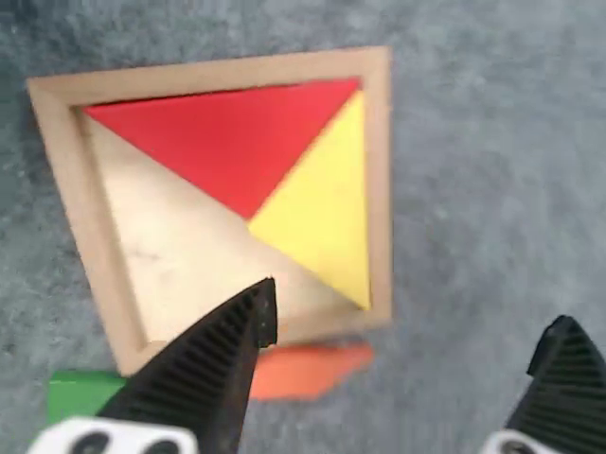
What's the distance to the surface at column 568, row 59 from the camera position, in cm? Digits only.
19.9
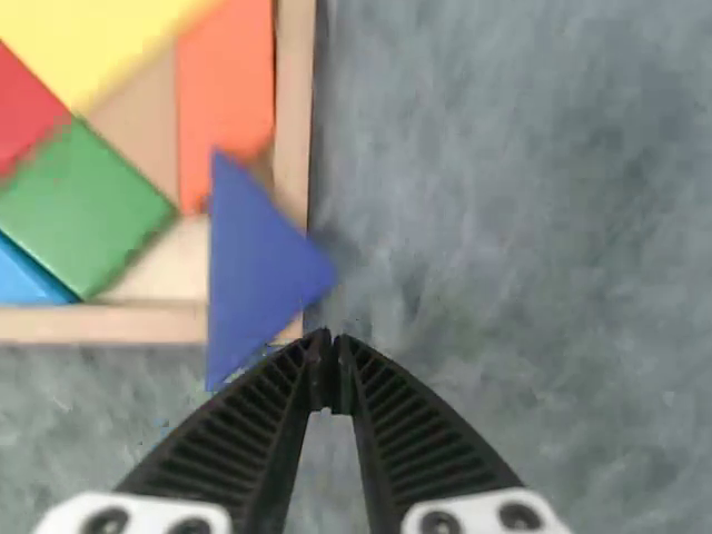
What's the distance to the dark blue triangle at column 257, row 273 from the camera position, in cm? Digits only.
14.3
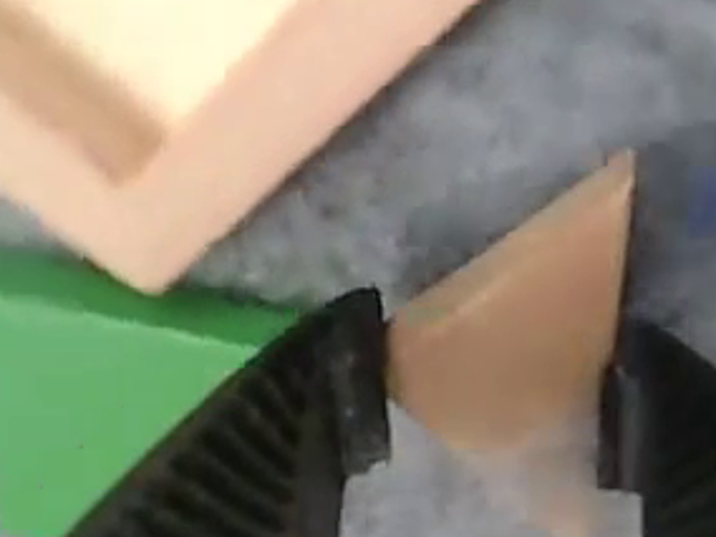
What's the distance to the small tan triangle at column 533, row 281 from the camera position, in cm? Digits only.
11.2
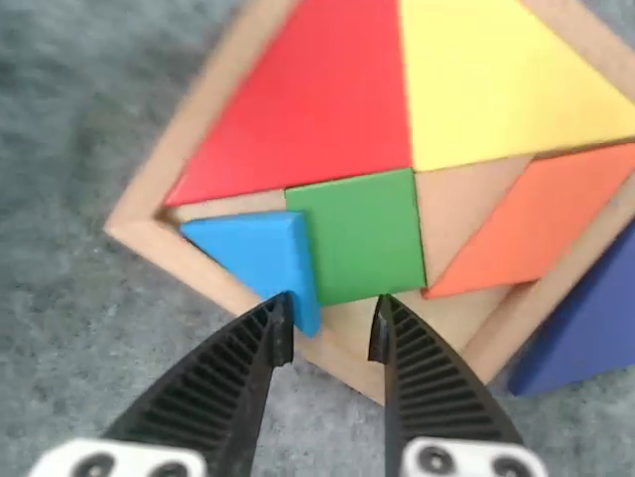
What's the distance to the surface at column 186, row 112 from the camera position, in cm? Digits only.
11.9
